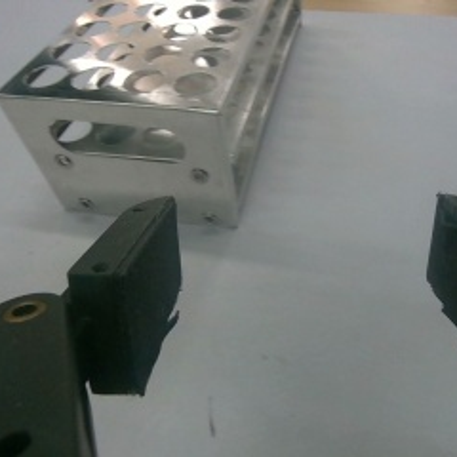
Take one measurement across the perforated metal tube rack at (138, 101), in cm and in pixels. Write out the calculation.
Real span: about 13.6 cm
Opposite edges: (1, 89), (266, 113)
Span in the image = sqrt((266 - 1)^2 + (113 - 89)^2) = 266 px
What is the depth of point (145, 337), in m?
0.08
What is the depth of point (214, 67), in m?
0.19
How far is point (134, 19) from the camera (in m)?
0.22
